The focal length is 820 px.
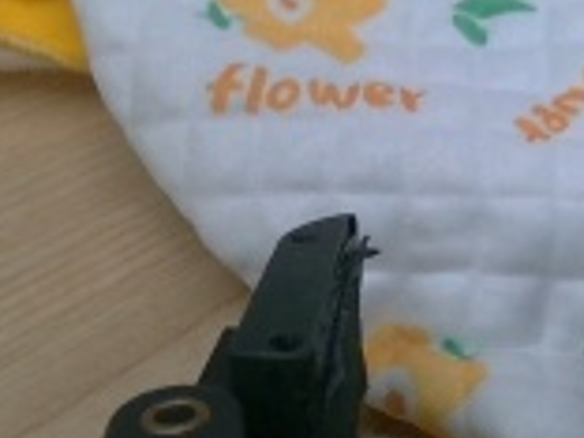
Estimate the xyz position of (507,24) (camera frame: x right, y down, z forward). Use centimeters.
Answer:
(3.7, -3.3, 13.5)

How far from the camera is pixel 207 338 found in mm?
126

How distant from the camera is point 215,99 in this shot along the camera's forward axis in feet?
0.420

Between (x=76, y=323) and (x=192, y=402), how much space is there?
0.064 meters

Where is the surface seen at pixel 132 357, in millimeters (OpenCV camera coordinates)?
(-23, 21, 126)

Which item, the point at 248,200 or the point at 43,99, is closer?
the point at 248,200

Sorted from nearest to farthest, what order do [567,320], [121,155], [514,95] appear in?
[567,320], [514,95], [121,155]

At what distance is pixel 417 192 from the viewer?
114 mm

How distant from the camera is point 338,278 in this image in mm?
86

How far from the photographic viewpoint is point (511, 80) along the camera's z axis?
0.127m

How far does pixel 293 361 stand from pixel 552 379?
3.8 cm

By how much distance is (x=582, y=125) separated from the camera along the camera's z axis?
0.121m

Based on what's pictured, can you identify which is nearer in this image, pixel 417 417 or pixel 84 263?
pixel 417 417

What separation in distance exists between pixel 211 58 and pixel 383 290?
5.0cm

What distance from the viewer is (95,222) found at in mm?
139

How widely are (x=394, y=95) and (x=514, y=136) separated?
2.0 cm

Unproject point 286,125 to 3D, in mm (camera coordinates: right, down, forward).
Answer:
(0, -14, 124)

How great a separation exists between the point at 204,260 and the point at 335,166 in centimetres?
3.1

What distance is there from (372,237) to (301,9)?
0.050 metres

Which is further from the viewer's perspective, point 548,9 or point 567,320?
point 548,9

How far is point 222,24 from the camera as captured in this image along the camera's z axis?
13.6 centimetres

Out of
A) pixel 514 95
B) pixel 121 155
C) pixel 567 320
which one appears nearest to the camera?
pixel 567 320

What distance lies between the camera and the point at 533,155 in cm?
11.8
